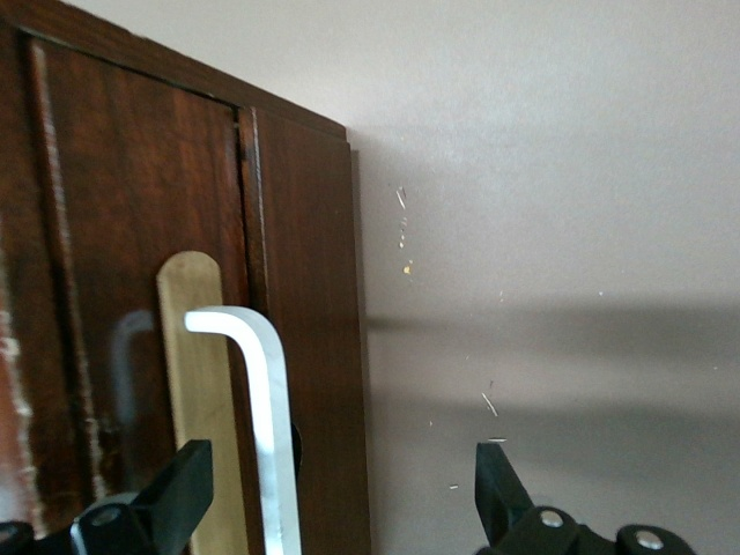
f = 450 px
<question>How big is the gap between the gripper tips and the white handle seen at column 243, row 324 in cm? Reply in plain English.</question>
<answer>Straight-line range from the fingertips to the white handle seen at column 243, row 324: 6.0 cm.</answer>
